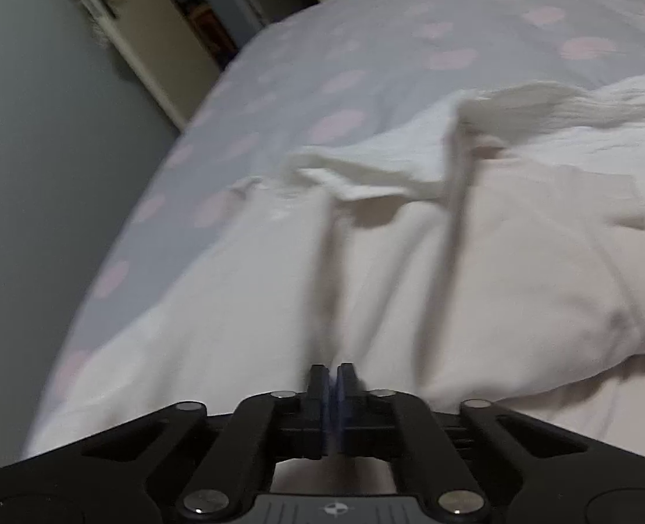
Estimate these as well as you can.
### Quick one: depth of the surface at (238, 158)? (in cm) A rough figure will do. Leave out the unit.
61

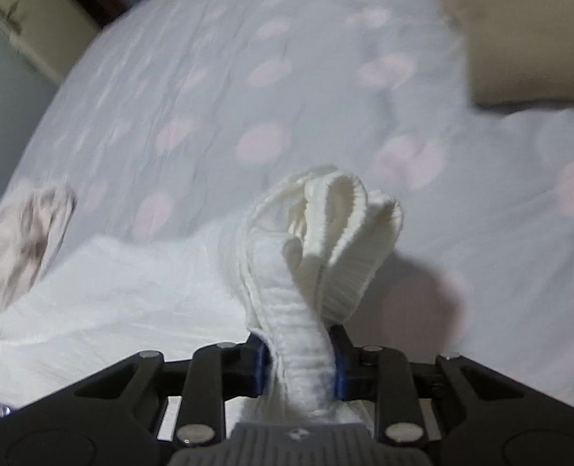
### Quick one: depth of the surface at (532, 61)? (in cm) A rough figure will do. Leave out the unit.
24

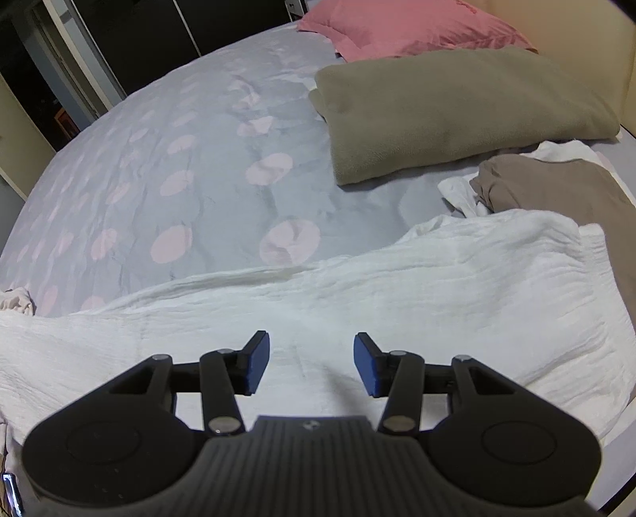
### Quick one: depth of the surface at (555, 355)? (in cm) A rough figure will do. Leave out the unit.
14

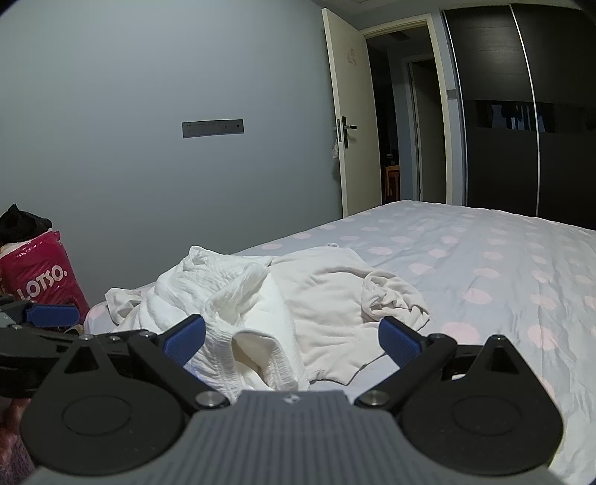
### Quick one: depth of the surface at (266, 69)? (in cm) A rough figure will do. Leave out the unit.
157

